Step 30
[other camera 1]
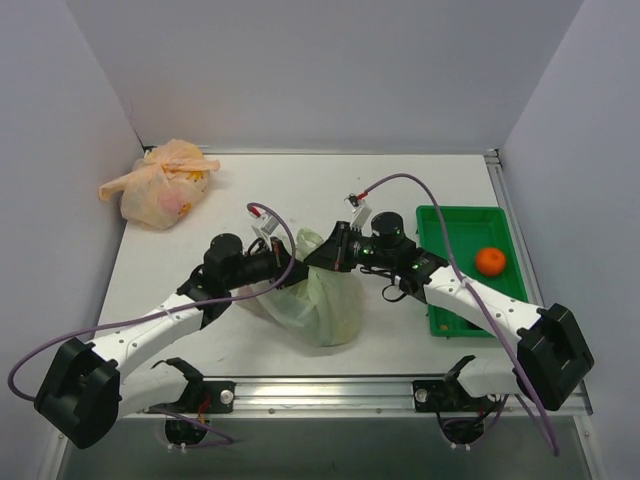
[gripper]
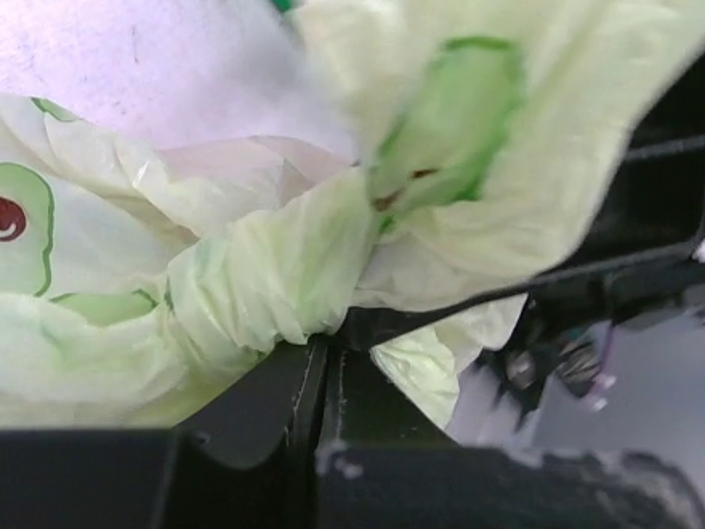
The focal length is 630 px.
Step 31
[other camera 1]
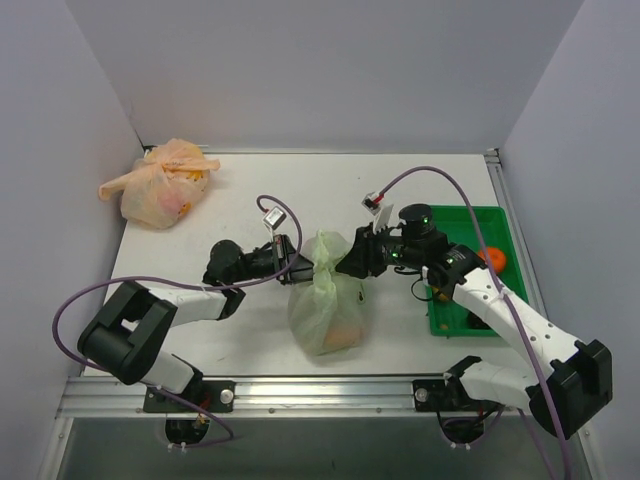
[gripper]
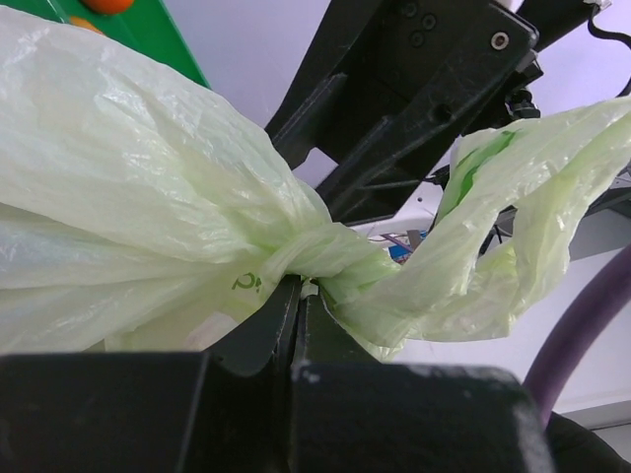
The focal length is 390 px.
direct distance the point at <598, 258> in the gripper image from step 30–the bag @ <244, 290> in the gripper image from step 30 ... 6.9 centimeters
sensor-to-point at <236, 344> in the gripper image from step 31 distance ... 8.2 centimeters
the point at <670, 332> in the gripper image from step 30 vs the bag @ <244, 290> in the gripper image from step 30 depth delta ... 59.5 centimeters
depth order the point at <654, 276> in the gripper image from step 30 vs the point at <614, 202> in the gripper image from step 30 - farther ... The point at <654, 276> in the gripper image from step 30
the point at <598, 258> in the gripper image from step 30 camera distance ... 12.4 centimeters
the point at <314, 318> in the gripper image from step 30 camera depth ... 11.4 centimeters
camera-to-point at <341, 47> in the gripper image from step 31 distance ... 16.3 centimeters
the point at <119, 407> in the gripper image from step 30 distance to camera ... 13.2 centimeters
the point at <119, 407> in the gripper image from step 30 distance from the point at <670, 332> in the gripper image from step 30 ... 71.0 centimeters
